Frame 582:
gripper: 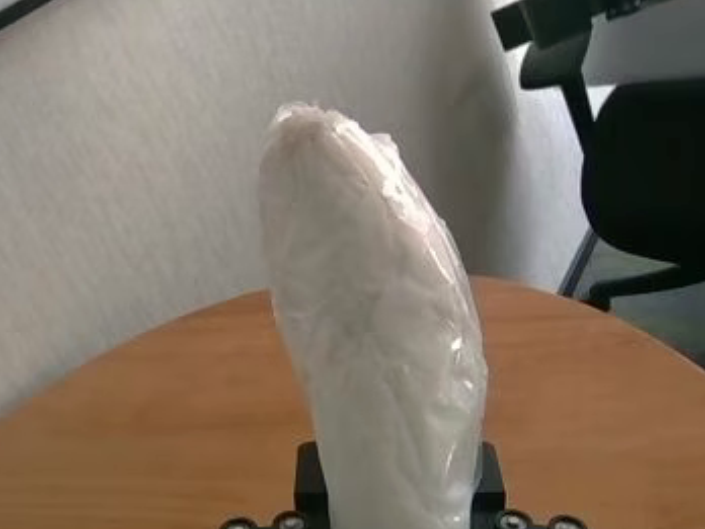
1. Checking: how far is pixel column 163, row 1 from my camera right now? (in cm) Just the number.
71
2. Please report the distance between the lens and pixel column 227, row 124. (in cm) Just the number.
80
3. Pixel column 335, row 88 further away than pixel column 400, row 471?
yes
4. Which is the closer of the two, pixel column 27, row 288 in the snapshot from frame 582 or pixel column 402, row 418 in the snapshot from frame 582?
pixel column 402, row 418 in the snapshot from frame 582
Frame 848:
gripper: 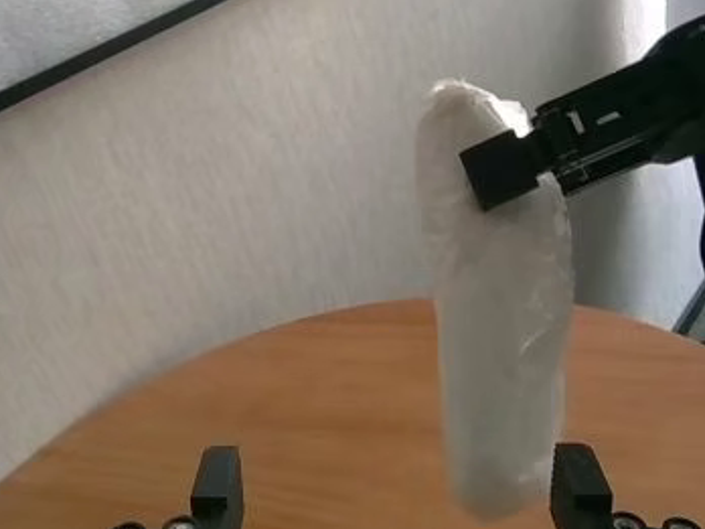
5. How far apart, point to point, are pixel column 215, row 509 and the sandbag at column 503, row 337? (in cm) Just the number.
10
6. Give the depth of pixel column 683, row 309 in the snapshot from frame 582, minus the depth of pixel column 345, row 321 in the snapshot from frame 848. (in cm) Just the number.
93
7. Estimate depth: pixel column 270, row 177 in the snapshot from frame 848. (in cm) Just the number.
74
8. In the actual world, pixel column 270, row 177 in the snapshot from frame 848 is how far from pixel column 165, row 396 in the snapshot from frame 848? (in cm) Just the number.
23
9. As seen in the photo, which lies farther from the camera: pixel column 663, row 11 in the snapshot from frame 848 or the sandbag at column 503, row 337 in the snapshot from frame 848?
pixel column 663, row 11 in the snapshot from frame 848
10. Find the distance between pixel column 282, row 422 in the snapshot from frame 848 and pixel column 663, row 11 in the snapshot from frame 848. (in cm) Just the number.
111
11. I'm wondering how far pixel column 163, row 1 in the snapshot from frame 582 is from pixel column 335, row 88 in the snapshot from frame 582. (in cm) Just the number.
28
